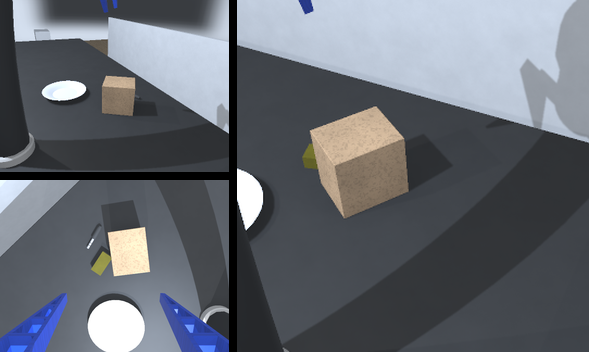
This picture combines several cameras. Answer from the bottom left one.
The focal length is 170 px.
camera proximity the block at (101, 263) vs the box at (129, 251) = box
point (23, 342) distance to camera (inches) = 4
the box at (129, 251) / point (86, 259) distance (inches) = 6
depth to point (30, 235) (inches) = 19
the plate at (116, 326) distance from the plug at (94, 236) (inches) = 10
dist the block at (101, 263) to point (90, 201) (inches) = 6
depth reading for point (90, 201) (inches) = 18
